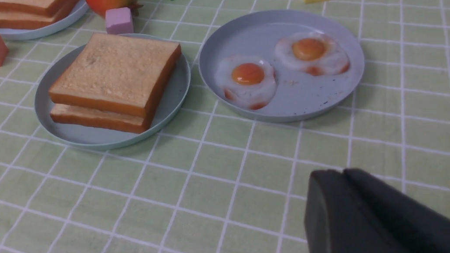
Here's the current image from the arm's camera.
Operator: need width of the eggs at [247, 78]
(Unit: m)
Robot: 0.07 metres
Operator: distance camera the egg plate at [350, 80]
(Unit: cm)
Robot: 44 centimetres
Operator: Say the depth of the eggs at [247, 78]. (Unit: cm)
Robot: 46 centimetres
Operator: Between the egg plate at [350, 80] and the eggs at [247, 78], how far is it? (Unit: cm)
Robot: 11 centimetres
